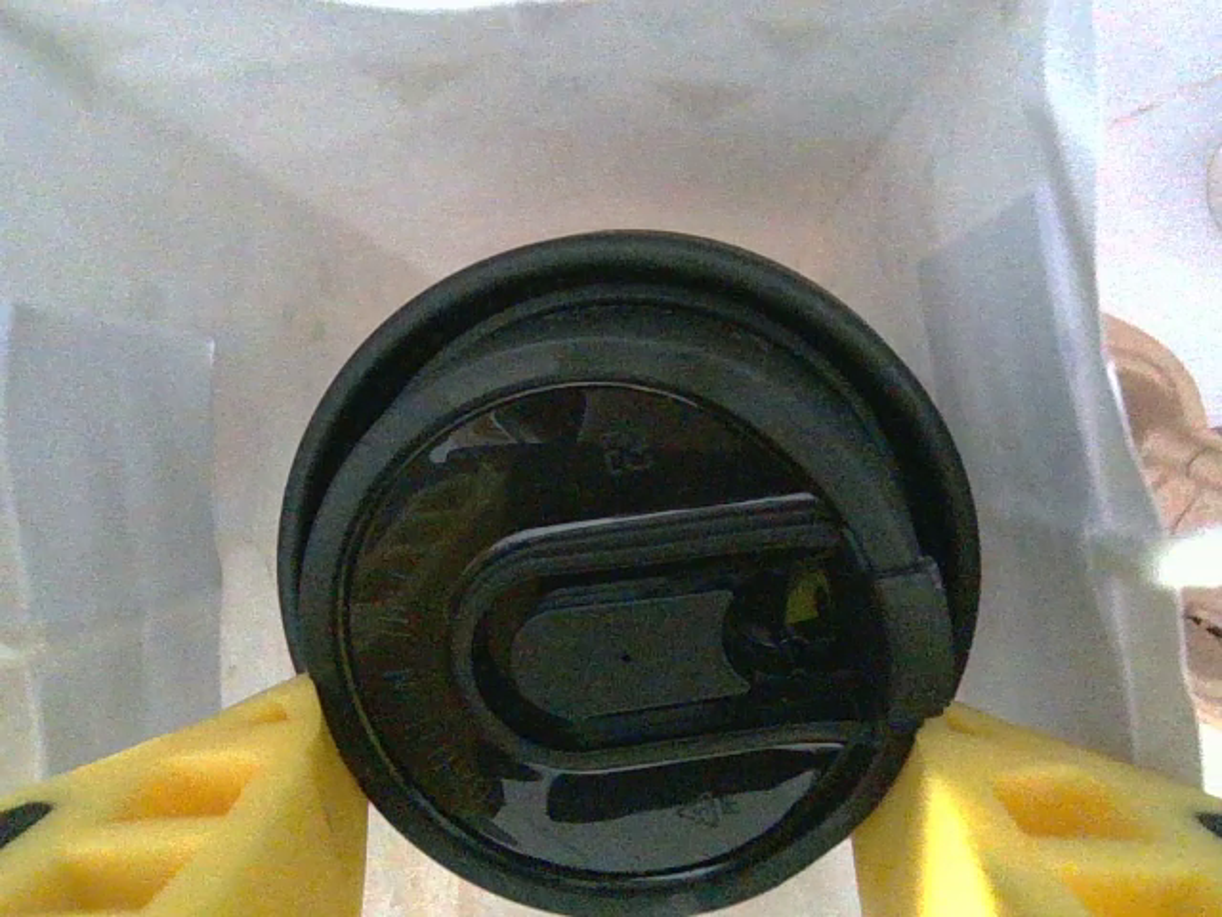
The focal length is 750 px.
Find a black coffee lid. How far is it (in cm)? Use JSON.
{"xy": [631, 553], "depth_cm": 8.0}
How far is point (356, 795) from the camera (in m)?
0.08
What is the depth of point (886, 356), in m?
0.08
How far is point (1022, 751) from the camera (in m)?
0.07
